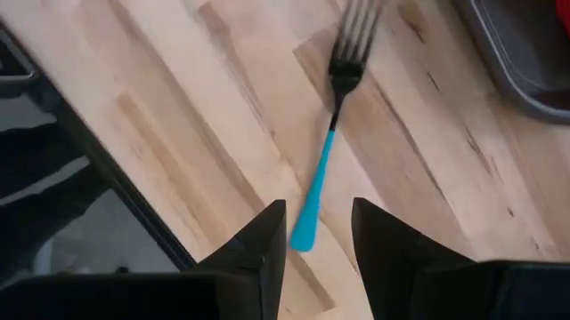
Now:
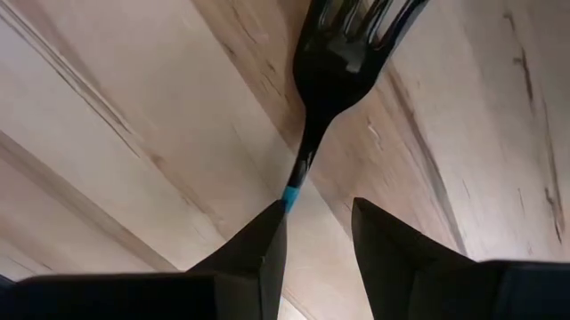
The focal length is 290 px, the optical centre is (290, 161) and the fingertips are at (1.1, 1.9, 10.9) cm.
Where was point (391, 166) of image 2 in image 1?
[381, 126]
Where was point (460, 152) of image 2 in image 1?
[415, 117]
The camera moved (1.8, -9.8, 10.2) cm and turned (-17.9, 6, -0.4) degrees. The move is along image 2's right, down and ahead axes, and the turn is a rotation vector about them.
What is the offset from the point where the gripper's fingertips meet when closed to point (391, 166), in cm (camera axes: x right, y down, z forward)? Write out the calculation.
Same point in image 1: (381, 126)
Lens distortion: small
With the camera's turn undone = (381, 126) rotated by (17.9, -6, 0.4) degrees = (356, 30)
Parallax in y = 30 - 166 = -136 px
Pixels from centre = 30 - 161 = -131 px
Depth = (focal length × move down - pixels from centre × move ahead) / parallax = (290 × (-9.8) - (-131) × 10.2) / (-136) = (-2842 - (-1336.2)) / (-136) = -1505.8 / (-136) = 11.1 cm
Right of the camera = (x - centre x) × depth / focal length = (391 - 290) × 11.1 / 290 = 3.9 cm
Down from the camera = (y - centre y) × depth / focal length = (166 - 161) × 11.1 / 290 = 0.2 cm
From the fingertips = (right, down, depth) - fingertips = (3.9, 0.2, 11.1) - (1.1, 1.9, 10.9) = (2.8, -1.7, 0.2) cm
Between the fingers? maybe
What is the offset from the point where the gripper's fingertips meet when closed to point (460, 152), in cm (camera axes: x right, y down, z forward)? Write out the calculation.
Same point in image 1: (415, 117)
Lens distortion: small
With the camera's turn undone = (415, 117) rotated by (17.9, -6, 0.4) degrees = (391, 21)
Parallax in y = 21 - 152 = -131 px
Pixels from centre = 21 - 161 = -140 px
Depth = (focal length × move down - pixels from centre × move ahead) / parallax = (290 × (-9.8) - (-140) × 10.2) / (-131) = (-2842 - (-1428)) / (-131) = -1414 / (-131) = 10.8 cm
Right of the camera = (x - centre x) × depth / focal length = (460 - 290) × 10.8 / 290 = 6.3 cm
Down from the camera = (y - centre y) × depth / focal length = (152 - 161) × 10.8 / 290 = -0.3 cm
From the fingertips = (right, down, depth) - fingertips = (6.3, -0.3, 10.8) - (1.1, 1.9, 10.9) = (5.2, -2.2, -0.1) cm
Between the fingers? no
